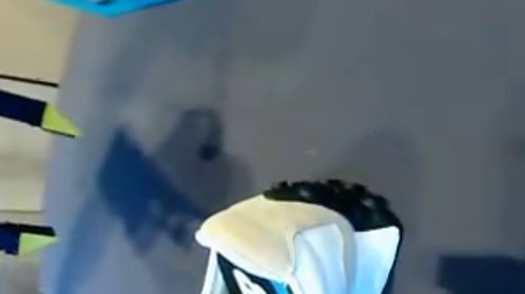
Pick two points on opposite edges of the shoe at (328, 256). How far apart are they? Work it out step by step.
Actual size ≈ 12.1 cm
Opposite edges: (209, 263), (398, 252)
Size in pixels = √((398 − 209)² + (263 − 252)²) = 189 px
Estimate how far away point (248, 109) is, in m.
0.325
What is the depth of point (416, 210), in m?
0.228
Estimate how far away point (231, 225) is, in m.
0.176
